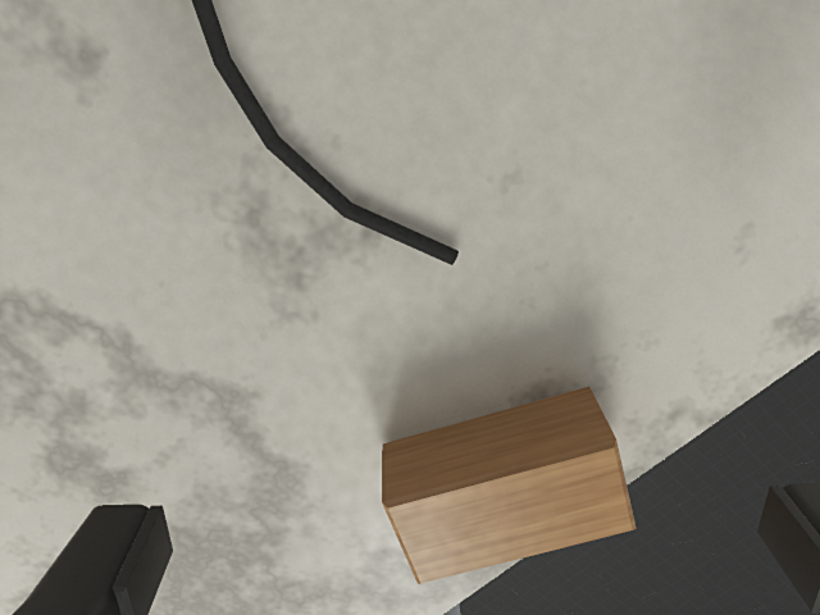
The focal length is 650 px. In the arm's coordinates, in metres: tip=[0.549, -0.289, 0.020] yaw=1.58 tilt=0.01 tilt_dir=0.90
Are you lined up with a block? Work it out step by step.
Block: pixel (505, 486)
Spot straight below the gripper: (444, 370)
Offset right in the picture ≈ 0.011 m
Offset up in the picture ≈ -0.015 m
Picture right, in the arm's axes = (cos(yaw), sin(yaw)) = (cos(1.58), sin(1.58)) = (-0.009, 1.000)
Picture up, in the arm's axes = (-sin(yaw), cos(yaw)) = (-1.000, -0.009)
Move = offset right × picture right + offset up × picture up = 0.011 × (-0.009, 1.000) + (-0.015) × (-1.000, -0.009) = (0.015, 0.011) m
Target = tip + move = (0.549, -0.289) + (0.015, 0.011) = (0.564, -0.278) m
Length of the move = √(0.015² + 0.011²) = 0.019 m
Lined up (within 0.02 m)? 0.019 < 0.02, so yes
